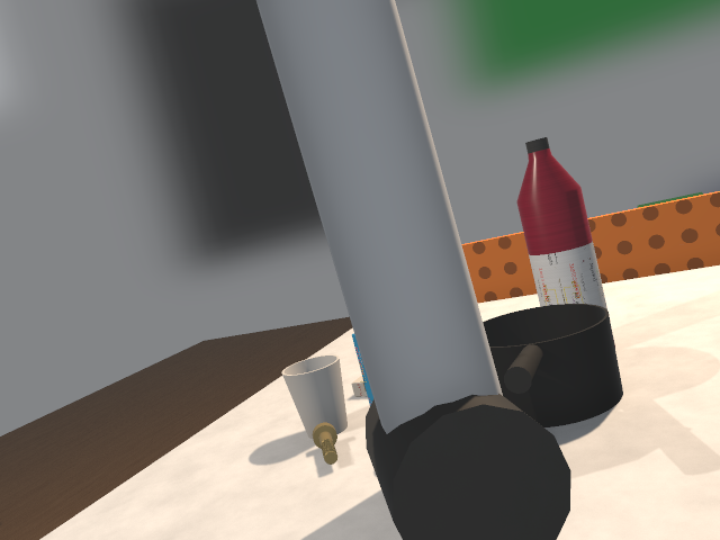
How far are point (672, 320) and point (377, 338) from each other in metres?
0.78

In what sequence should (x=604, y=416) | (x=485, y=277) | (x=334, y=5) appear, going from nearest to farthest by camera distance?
(x=334, y=5) < (x=604, y=416) < (x=485, y=277)

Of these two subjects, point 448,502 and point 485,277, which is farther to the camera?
point 485,277

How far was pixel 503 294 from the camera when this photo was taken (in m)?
1.36

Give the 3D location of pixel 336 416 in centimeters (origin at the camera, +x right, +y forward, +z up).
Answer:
(-3.0, 78.2, -19.3)

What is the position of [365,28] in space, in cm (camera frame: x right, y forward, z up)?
(0.2, 27.5, 11.1)

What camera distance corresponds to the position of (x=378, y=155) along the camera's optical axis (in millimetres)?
278

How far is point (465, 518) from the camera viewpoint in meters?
0.28

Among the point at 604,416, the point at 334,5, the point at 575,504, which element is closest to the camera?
the point at 334,5

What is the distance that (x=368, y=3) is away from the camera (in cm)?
27.6

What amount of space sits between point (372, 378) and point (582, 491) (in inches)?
12.02

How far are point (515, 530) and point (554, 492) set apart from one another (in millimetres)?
26

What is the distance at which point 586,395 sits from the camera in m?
0.65

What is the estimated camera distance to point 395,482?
276 millimetres

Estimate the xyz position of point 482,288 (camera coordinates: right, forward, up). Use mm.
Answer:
(280, 1380, -43)

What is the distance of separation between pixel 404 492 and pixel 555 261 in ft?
2.00

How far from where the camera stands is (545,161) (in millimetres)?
829

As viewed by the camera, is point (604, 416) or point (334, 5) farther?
point (604, 416)

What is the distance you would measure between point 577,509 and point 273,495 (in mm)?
319

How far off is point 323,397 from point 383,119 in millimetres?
548

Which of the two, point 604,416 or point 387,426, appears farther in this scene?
point 604,416

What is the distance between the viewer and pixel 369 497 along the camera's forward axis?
0.59 meters

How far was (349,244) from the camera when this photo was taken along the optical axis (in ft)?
0.95
